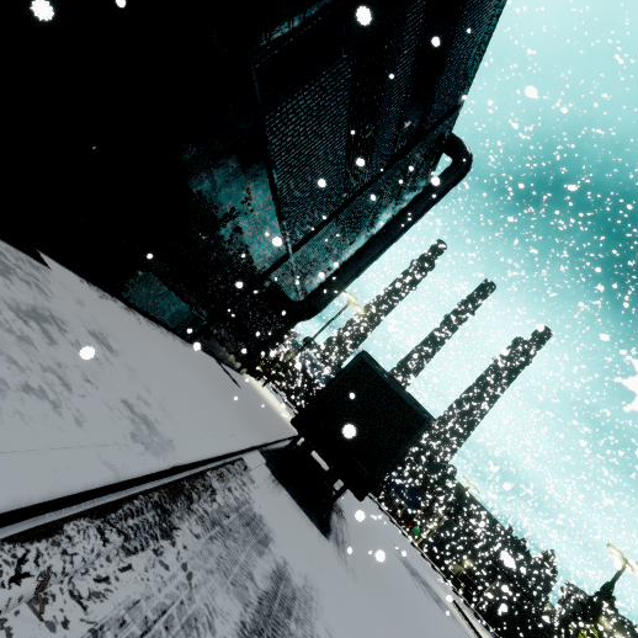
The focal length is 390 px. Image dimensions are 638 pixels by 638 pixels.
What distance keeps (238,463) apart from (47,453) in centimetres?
555

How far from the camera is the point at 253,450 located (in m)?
10.1

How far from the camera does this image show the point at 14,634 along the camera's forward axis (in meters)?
2.03

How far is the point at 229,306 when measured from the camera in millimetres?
14439

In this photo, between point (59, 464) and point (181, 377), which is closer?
point (59, 464)

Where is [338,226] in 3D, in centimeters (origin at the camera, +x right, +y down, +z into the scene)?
(81, -411, 1692)

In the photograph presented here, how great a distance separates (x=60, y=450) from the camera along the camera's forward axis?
9.45 ft

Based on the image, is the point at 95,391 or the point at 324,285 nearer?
the point at 95,391

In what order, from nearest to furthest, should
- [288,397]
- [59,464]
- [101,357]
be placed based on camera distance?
1. [59,464]
2. [101,357]
3. [288,397]

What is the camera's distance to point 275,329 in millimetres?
21666

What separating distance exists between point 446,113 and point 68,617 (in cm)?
1889

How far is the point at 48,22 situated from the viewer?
4390mm

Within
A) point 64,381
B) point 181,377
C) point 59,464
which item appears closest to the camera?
point 59,464

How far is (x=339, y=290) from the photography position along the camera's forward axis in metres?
17.6

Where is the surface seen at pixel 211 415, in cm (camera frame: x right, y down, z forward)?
(-220, 193, 811)

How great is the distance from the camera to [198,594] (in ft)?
12.0

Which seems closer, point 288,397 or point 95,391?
point 95,391

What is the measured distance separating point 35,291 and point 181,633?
417 cm

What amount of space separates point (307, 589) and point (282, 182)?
9.30m

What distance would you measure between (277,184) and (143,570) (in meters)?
9.07

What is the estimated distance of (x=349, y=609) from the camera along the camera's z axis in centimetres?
727

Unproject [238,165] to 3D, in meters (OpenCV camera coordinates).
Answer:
(-1.90, -3.63, 8.97)

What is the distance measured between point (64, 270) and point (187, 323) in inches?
249
